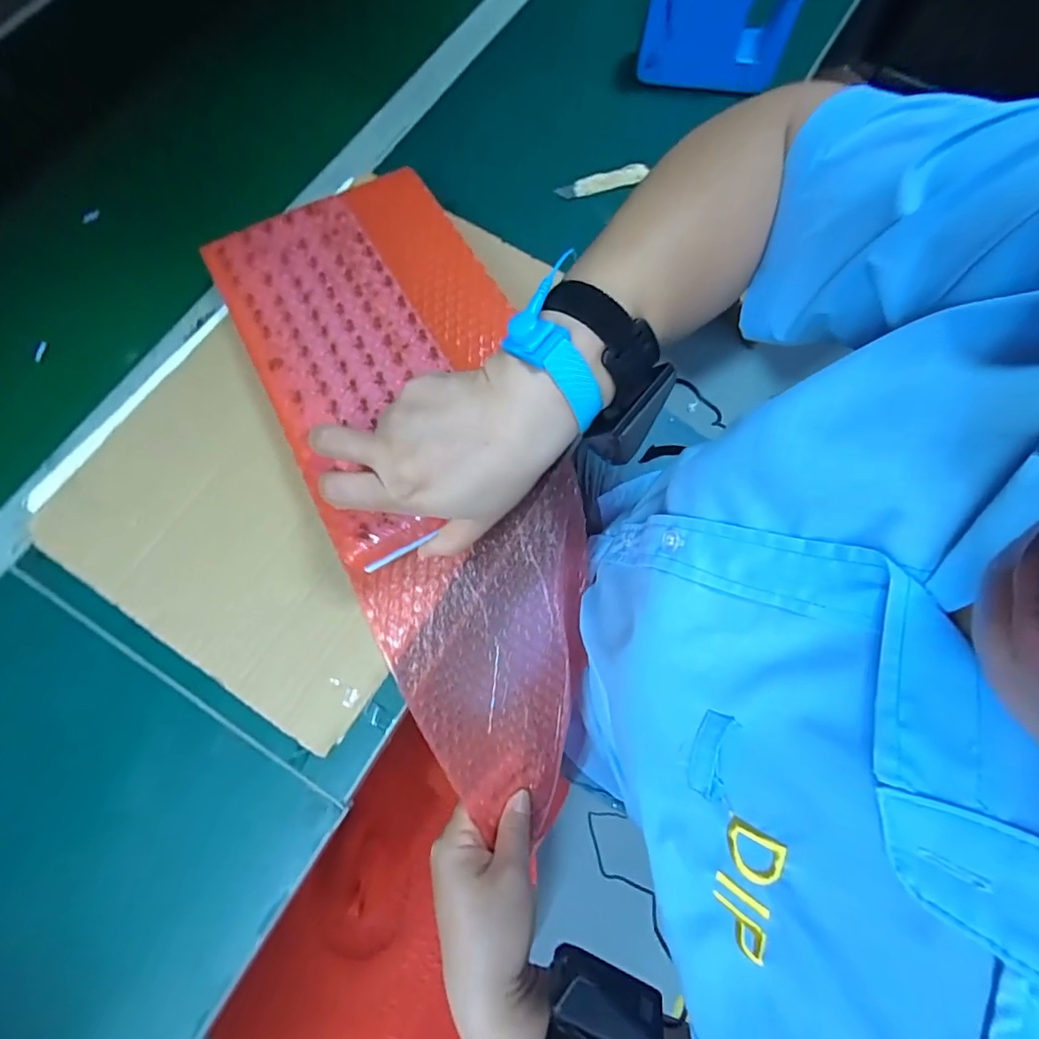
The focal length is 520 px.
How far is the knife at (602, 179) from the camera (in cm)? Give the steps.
Edge pixels: (558, 195), (649, 170)
True size across the view ≈ 8.7 cm
Size in pixels = sqrt((649 - 558)^2 + (195 - 170)^2) = 94 px
Distance = focal length * true size / size in pixels = 520 * 8.7 / 94 = 48.1 cm
